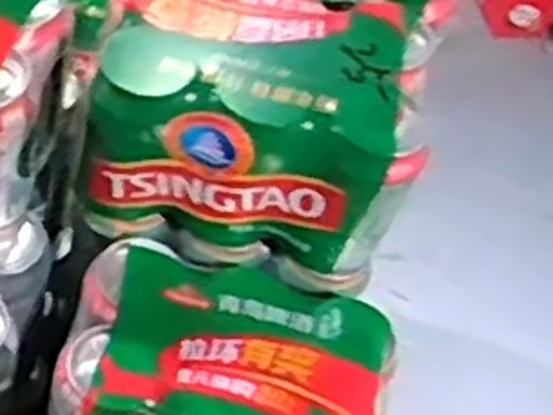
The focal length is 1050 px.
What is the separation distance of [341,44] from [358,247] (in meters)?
0.121

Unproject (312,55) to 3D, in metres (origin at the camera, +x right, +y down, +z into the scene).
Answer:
(0.019, -0.087, 0.630)

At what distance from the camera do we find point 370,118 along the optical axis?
0.617 m

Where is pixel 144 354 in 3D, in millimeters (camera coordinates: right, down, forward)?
(-77, 87, 617)

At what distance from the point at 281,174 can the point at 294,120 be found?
0.033 metres

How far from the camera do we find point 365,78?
63.1 centimetres

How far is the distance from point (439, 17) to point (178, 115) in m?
0.192

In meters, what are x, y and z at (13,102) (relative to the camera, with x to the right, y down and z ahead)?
(-0.144, -0.059, 0.571)

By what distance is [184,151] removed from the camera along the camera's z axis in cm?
61.3

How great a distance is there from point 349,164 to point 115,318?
16.4cm

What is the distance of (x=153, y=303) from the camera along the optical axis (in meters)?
0.641

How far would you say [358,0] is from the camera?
0.690m

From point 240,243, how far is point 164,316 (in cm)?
7.2

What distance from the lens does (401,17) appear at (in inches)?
26.42

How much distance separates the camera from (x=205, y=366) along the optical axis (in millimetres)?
621

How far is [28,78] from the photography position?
23.21 inches

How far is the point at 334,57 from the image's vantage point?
2.078ft
